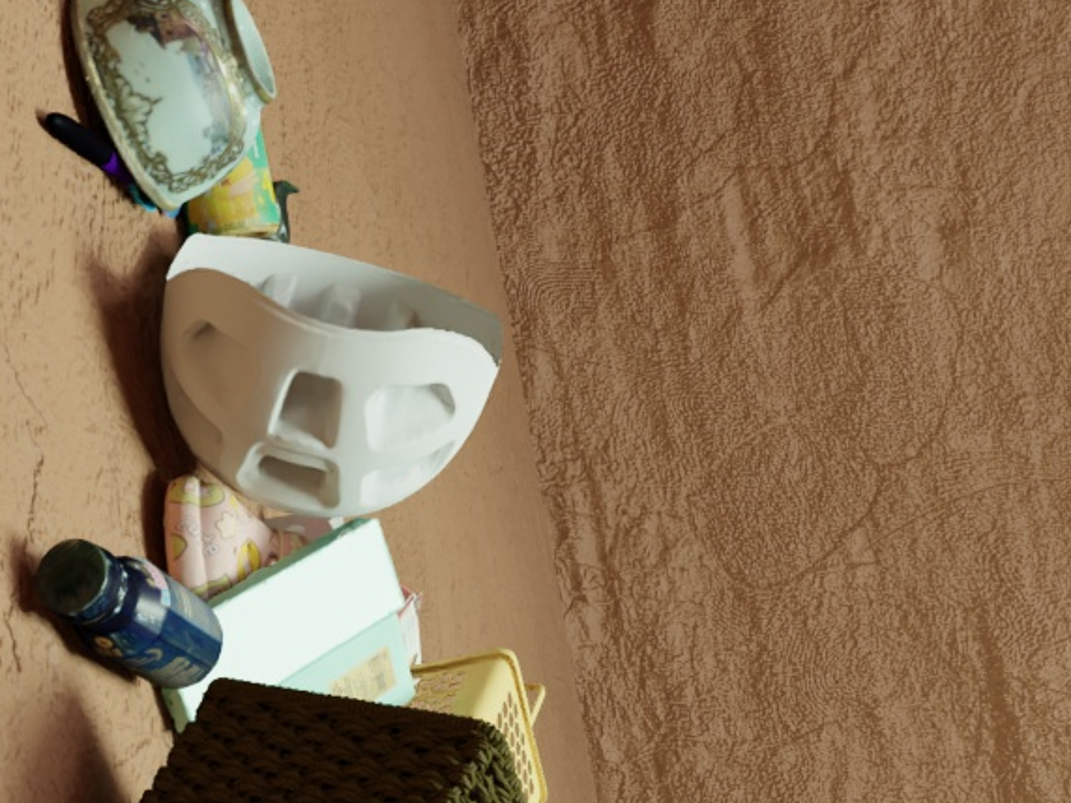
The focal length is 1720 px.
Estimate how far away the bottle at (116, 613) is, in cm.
91.4
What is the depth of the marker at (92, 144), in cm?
106.0
